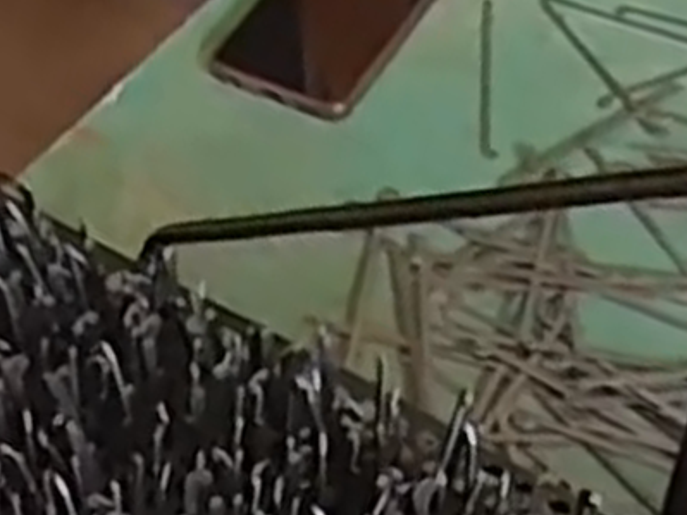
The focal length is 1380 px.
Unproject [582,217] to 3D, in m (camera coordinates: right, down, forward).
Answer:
(0.105, -0.017, 0.605)

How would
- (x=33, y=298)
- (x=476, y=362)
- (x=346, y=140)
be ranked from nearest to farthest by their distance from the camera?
(x=33, y=298), (x=476, y=362), (x=346, y=140)

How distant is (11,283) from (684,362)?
0.896 feet

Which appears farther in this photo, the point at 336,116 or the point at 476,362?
the point at 336,116

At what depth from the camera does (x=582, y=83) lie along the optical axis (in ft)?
2.22

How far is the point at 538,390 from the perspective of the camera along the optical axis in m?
0.56

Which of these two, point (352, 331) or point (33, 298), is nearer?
point (33, 298)

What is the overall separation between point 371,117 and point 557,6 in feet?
0.40

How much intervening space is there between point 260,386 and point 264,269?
200mm

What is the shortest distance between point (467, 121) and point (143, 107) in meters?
0.15

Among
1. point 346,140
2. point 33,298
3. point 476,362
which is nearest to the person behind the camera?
point 33,298

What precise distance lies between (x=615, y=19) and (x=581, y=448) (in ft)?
0.86

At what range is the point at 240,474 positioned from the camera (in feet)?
1.28

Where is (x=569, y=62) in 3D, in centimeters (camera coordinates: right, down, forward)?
(11.1, -9.6, 68.6)

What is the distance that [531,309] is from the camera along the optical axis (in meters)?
0.58

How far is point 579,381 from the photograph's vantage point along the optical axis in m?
0.56

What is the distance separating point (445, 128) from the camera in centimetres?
66.1

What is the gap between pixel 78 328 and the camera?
1.404 feet

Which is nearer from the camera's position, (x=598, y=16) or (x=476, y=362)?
(x=476, y=362)

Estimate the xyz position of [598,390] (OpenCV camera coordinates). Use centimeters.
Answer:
(10.3, 5.4, 55.3)

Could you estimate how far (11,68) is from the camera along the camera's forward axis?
5.457ft

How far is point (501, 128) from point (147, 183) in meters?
0.17

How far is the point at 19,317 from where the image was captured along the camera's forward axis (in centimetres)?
43.5
